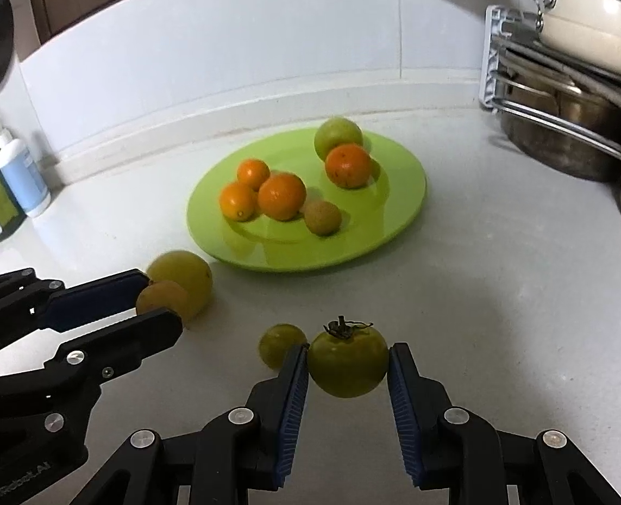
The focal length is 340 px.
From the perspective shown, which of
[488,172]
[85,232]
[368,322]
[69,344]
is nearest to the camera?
[69,344]

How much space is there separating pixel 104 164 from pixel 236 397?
18.56 inches

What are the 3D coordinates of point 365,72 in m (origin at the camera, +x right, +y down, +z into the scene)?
(0.071, -0.255, 0.419)

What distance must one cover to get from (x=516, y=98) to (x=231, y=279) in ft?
1.177

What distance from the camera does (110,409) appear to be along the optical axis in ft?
0.610

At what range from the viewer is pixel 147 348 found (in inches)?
4.70

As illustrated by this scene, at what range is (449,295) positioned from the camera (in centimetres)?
21.4

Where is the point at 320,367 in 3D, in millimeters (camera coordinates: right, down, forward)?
(3, 40, 113)

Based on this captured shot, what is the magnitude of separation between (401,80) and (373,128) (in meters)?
0.098

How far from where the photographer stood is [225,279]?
10.11 inches

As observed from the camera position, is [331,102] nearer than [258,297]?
No

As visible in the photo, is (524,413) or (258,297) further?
(258,297)

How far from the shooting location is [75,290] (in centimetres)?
12.4

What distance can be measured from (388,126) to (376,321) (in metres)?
0.297

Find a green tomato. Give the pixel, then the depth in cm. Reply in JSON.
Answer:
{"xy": [349, 360], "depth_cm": 10.8}

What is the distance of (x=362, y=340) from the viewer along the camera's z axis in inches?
4.38

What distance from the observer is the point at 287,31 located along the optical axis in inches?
14.75

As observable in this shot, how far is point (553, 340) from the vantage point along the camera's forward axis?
0.173m
